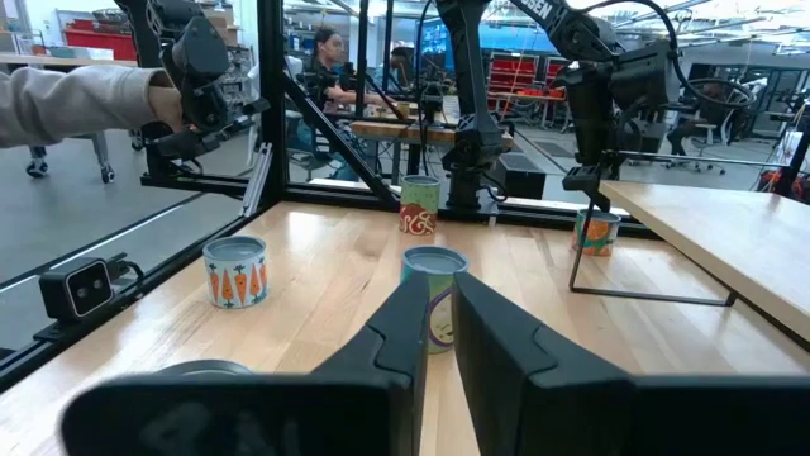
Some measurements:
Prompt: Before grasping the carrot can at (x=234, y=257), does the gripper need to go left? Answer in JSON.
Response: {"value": true}

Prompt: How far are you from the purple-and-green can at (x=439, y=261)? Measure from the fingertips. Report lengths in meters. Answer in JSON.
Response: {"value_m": 0.280}

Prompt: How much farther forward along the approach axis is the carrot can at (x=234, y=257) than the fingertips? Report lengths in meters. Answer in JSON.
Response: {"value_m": 0.296}

